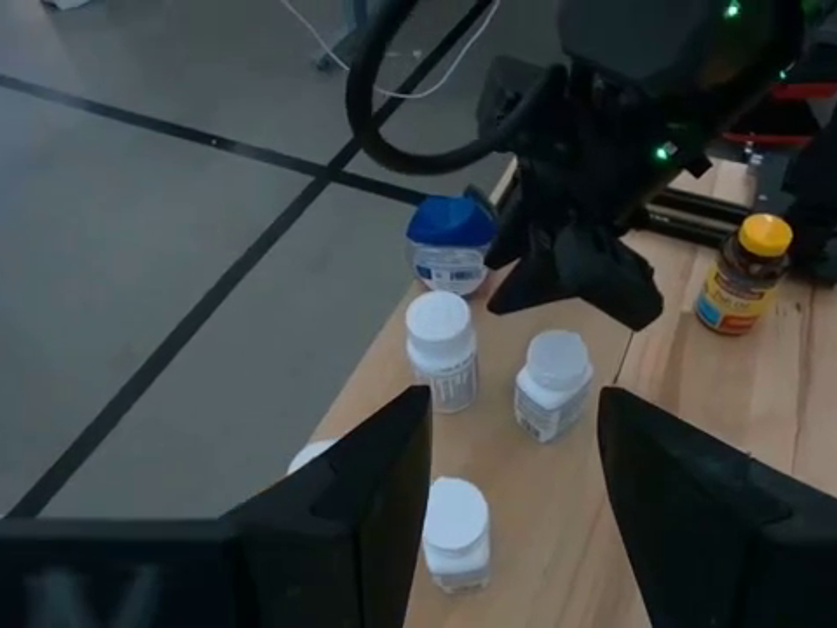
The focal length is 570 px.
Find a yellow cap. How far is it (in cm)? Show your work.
Position in the image: (766, 238)
Opposite edges: (739, 231), (792, 239)
Size in the image = √((792 - 739)² + (239 - 231)²) = 54 px
Real size ≈ 5.1 cm
Depth = focal length × real size / size in the image = 570 × 5.1 / 54 = 53.8 cm
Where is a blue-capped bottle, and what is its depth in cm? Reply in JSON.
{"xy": [452, 229], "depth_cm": 43.5}
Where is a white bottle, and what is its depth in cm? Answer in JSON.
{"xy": [557, 375], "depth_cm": 35.5}
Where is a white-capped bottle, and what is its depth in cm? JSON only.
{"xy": [455, 525], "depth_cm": 29.8}
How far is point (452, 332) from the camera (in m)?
0.366
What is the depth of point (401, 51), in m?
2.712
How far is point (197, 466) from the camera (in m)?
1.416
